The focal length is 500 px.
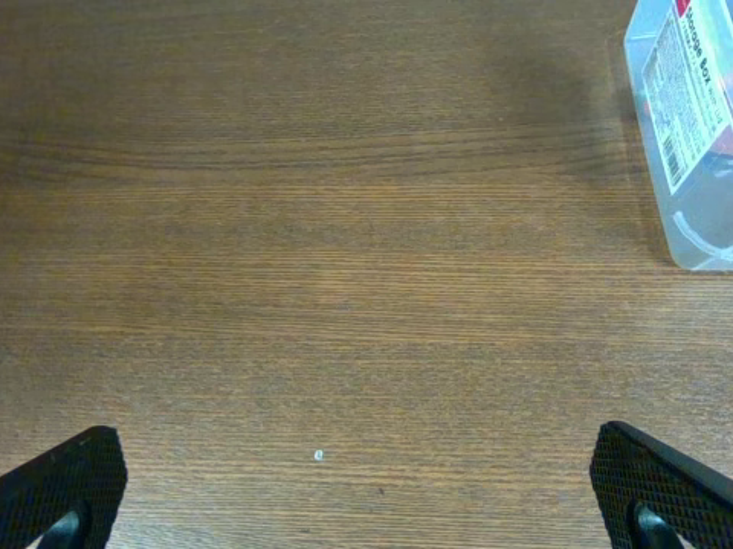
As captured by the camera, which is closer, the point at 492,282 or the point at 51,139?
the point at 492,282

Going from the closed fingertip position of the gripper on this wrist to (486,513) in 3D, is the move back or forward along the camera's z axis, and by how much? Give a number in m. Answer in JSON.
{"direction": "forward", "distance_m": 0.136}

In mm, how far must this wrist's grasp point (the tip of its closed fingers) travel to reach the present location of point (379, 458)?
160

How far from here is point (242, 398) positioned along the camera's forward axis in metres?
0.263

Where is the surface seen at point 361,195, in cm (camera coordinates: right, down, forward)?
(-0.3, -4.7, 29.9)

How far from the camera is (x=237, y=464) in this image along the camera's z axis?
251 millimetres

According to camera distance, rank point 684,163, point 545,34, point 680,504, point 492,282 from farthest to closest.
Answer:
point 545,34 → point 492,282 → point 684,163 → point 680,504

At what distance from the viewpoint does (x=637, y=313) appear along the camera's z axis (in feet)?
0.838

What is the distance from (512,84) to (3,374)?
354 millimetres

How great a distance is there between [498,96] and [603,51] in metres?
0.075

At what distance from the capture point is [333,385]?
0.854ft

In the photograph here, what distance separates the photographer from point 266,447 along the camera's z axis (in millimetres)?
253

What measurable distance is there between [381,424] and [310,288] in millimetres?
84

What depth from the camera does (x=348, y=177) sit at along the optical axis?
0.304 metres

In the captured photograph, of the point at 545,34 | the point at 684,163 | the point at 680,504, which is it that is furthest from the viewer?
the point at 545,34

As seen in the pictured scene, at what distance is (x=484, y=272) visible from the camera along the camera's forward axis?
10.74 inches

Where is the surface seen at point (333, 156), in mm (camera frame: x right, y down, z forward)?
(-21, -74, 311)

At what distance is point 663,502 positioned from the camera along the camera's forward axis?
7.5 centimetres

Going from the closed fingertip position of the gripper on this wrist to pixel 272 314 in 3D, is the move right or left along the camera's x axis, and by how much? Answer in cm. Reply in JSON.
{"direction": "left", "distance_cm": 5.1}

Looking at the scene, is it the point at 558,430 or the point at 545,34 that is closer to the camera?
the point at 558,430

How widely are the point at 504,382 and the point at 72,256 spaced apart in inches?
10.54

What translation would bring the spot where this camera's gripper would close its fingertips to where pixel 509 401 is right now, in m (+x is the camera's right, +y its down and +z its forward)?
(0.073, 0.030, 0.152)

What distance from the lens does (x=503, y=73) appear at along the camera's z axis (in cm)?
31.8

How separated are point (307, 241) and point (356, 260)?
32mm

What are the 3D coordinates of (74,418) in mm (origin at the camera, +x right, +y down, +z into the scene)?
(-161, 80, 269)

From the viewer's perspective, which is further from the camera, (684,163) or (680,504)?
(684,163)

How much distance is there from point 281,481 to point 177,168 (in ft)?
0.673
